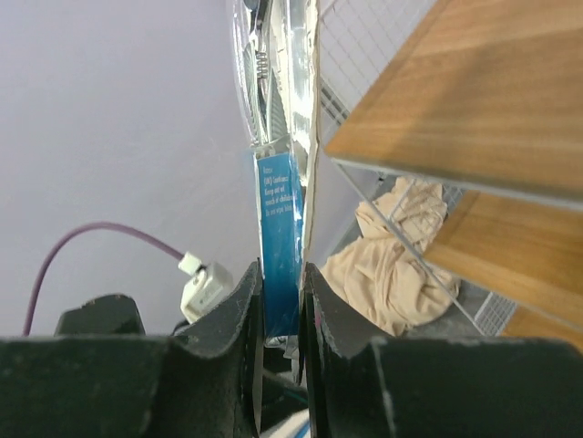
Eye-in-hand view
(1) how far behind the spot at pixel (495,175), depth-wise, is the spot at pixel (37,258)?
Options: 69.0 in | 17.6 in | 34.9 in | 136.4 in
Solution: 17.6 in
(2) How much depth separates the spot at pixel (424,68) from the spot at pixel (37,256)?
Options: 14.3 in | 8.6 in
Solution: 14.3 in
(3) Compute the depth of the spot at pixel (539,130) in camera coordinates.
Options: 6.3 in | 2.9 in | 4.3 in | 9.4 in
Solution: 6.3 in
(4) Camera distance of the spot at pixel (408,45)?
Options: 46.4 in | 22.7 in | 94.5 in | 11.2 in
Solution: 11.2 in
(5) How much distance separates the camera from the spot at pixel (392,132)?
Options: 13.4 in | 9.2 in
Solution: 9.2 in
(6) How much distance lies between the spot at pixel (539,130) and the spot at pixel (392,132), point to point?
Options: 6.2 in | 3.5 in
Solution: 3.5 in
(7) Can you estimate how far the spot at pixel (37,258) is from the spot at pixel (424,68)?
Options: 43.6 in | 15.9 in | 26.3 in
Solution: 26.3 in
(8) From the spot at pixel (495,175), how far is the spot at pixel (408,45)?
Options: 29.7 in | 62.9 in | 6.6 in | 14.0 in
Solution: 6.6 in
